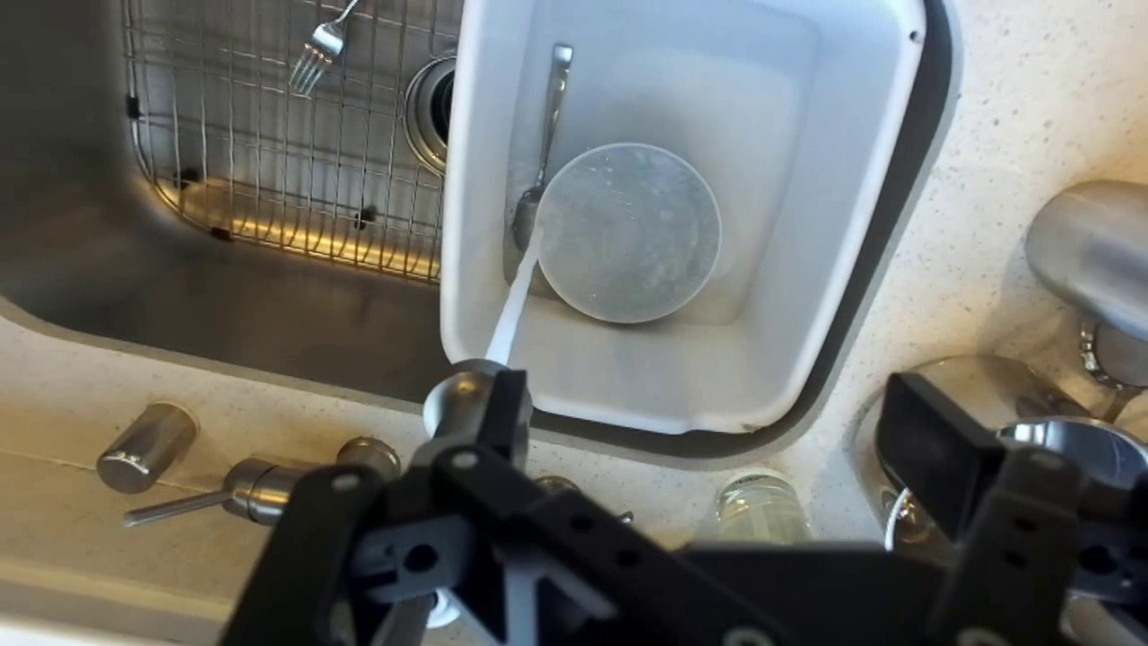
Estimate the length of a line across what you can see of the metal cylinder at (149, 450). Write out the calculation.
Physical size ~ 4.6 cm
Endpoints: (126, 428), (167, 468)
Size in the image = sqrt((167 - 126)**2 + (468 - 428)**2) = 57 px
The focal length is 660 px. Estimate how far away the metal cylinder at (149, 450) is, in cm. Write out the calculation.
Distance from the camera = focal length * physical size / size in the image = 660 * 4.6 / 57 = 53.3 cm
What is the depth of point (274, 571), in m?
0.088
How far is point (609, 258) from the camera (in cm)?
63.4
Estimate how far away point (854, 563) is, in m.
0.094
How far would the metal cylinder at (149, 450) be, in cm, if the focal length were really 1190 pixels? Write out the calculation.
Distance from the camera = focal length * physical size / size in the image = 1190 * 4.6 / 57 = 96.0 cm
